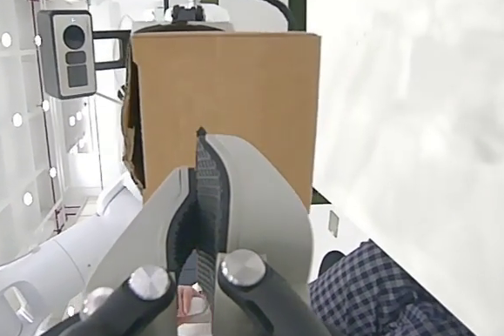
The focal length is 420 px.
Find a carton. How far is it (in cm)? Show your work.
Position in the image: (225, 105)
Edges: (141, 114), (316, 120)
Apparent span = √((316 - 141)² + (120 - 114)²) = 175 px
True span ≈ 7.6 cm
Distance = focal length × true span / apparent span = 420 × 7.6 / 175 = 18.2 cm
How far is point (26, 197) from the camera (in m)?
6.74
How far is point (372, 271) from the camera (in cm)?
75.7
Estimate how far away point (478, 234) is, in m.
0.33
